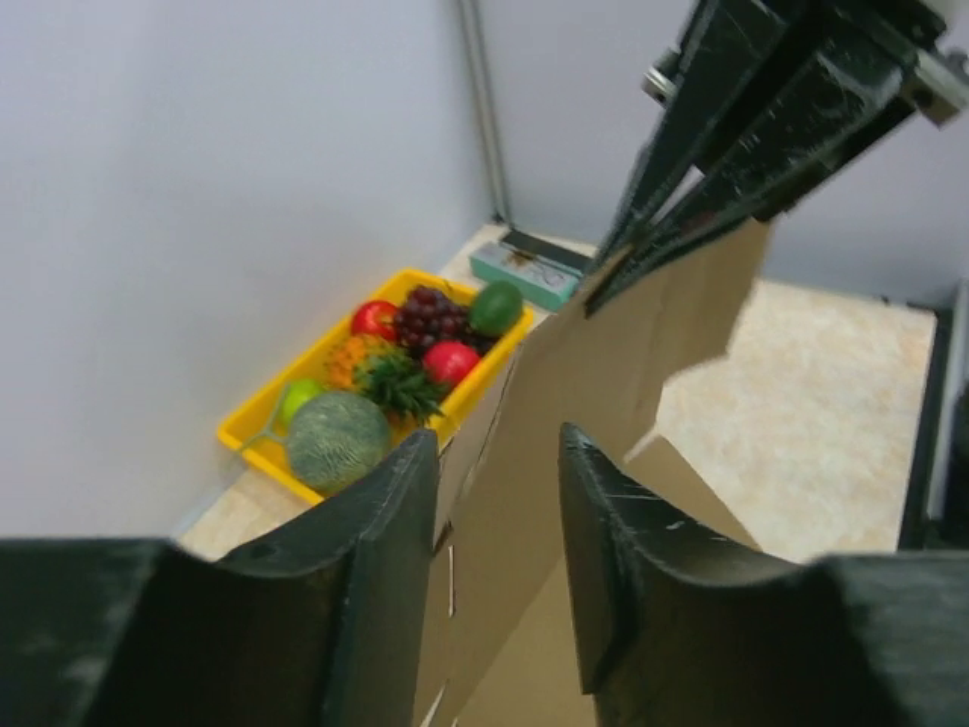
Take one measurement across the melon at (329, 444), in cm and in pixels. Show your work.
True size ≈ 11.2 cm
Opposite edges: (297, 477), (371, 403)
Apparent size = √((371 - 297)² + (477 - 403)²) = 105 px
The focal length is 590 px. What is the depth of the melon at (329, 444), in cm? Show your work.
Depth = focal length × true size / apparent size = 590 × 11.2 / 105 = 62.9 cm
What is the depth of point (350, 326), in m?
0.84
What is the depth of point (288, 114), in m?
0.70
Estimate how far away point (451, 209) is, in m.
1.02
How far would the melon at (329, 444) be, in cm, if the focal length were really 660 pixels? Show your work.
Depth = focal length × true size / apparent size = 660 × 11.2 / 105 = 70.4 cm
